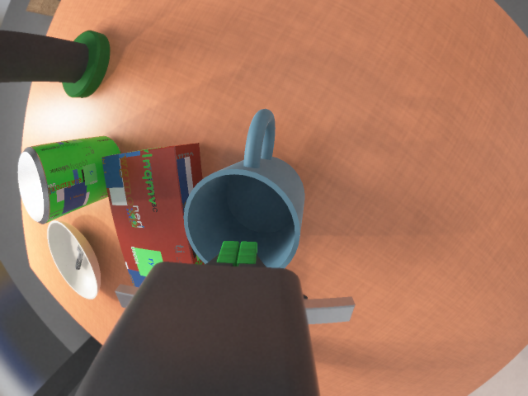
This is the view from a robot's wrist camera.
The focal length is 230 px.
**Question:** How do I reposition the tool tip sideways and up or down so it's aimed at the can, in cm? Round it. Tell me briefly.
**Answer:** Just 16 centimeters to the left and 4 centimeters up.

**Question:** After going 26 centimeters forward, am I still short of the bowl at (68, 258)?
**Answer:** no

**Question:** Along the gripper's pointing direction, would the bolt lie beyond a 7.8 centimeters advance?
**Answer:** yes

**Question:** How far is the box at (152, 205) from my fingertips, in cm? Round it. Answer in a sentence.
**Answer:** I estimate 10 centimeters.

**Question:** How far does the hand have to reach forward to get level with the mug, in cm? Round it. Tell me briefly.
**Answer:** 8 centimeters forward.

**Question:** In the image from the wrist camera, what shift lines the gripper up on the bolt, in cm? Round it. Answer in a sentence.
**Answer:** That's 28 centimeters to the left and 11 centimeters down.

